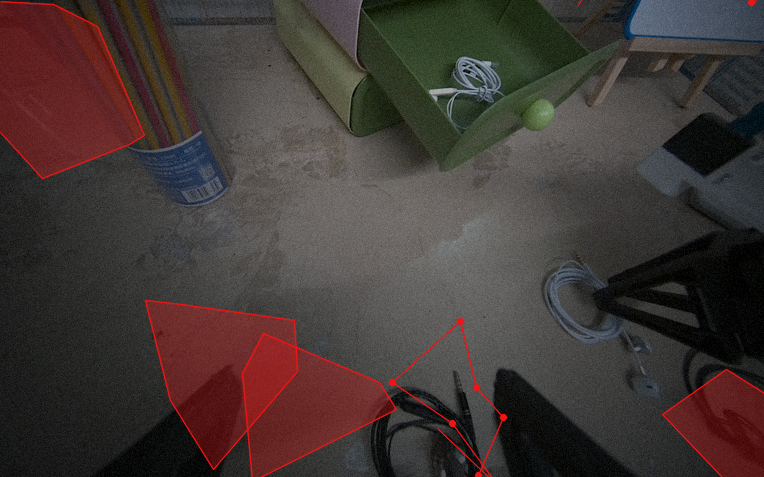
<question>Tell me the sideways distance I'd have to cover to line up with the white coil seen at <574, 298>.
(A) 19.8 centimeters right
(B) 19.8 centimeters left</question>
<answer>A</answer>
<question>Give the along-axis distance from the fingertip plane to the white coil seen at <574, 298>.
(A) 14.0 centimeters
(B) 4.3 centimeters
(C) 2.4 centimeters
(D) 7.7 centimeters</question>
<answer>A</answer>
